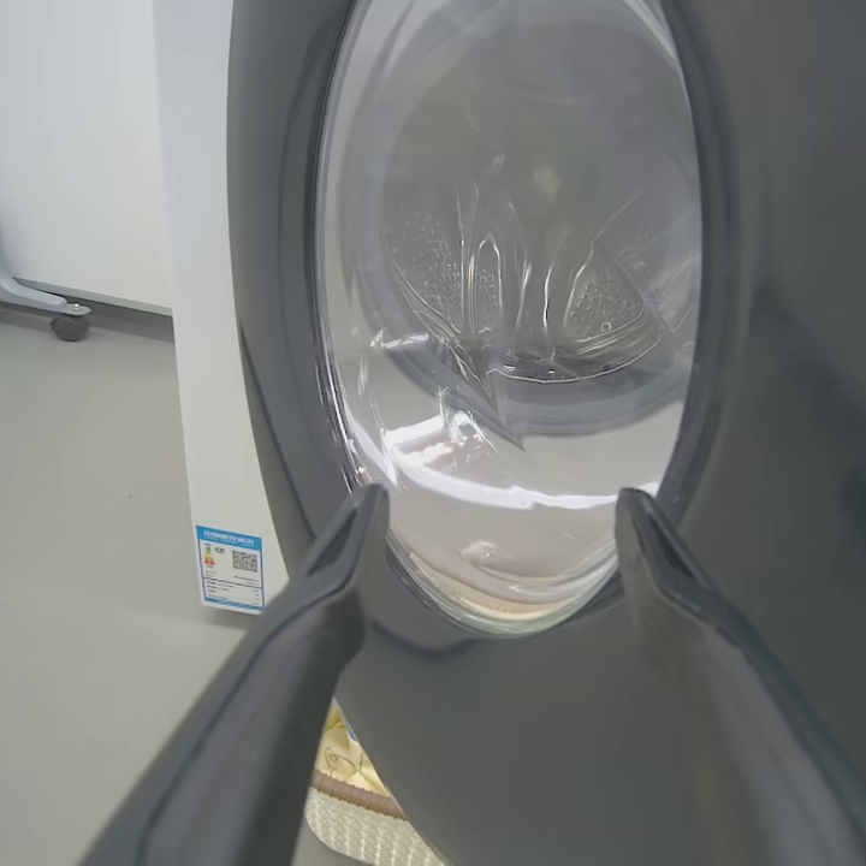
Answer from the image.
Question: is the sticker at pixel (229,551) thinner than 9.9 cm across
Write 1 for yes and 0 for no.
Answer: 1

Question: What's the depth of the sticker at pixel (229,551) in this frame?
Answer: 56.6 cm

